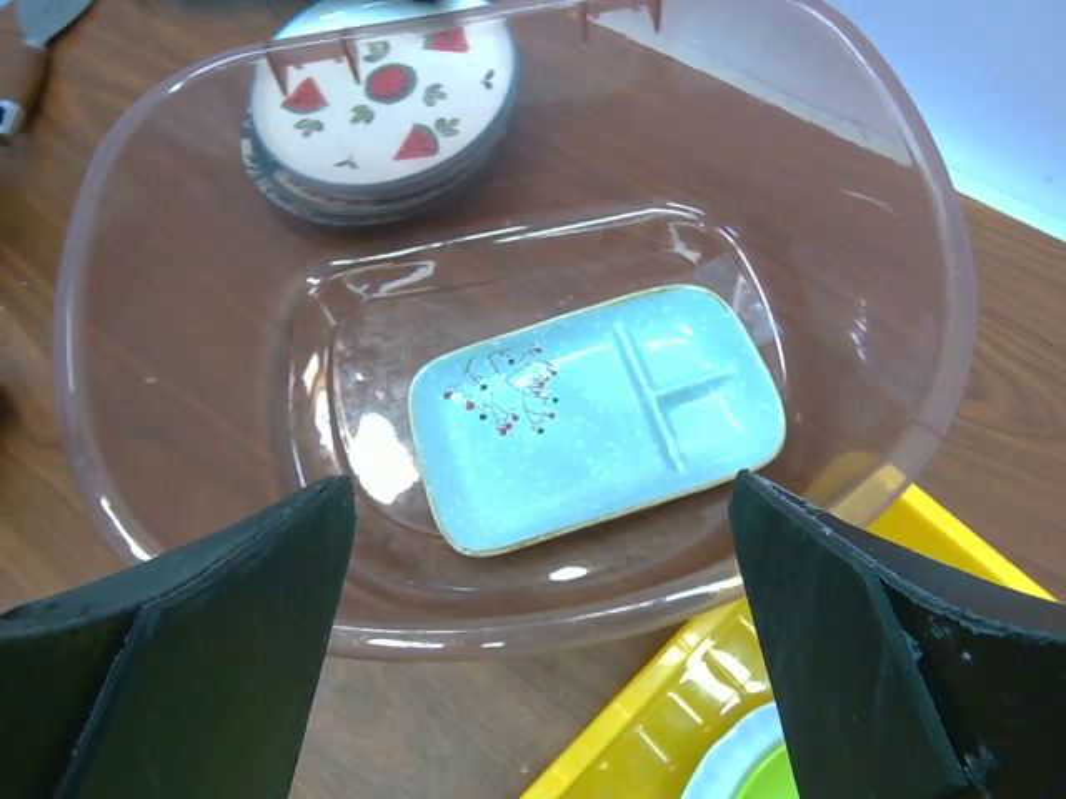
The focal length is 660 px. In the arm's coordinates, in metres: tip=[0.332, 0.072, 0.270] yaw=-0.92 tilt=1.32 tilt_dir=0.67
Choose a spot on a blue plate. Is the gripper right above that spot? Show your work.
Blue plate: pixel (612, 408)
Going straight down, the gripper lands at: (570, 628)
Error right in the image ≈ 0.029 m
Error up in the image ≈ 0.132 m
Image right, in the arm's axes = (cos(yaw), sin(yaw)) = (cos(-0.92), sin(-0.92)) = (0.606, -0.796)
Image up, in the arm's axes = (-sin(yaw), cos(yaw)) = (0.796, 0.606)
Move = error right * image right + error up * image up = 0.029 * (0.606, -0.796) + 0.132 * (0.796, 0.606) = (0.123, 0.057) m
Goal = tip + move = (0.332, 0.072) + (0.123, 0.057) = (0.455, 0.129) m
Length of the move = sqrt(0.123^2 + 0.057^2) = 0.136 m
Lined up (within 0.02 m)? 0.136 >= 0.02, so no
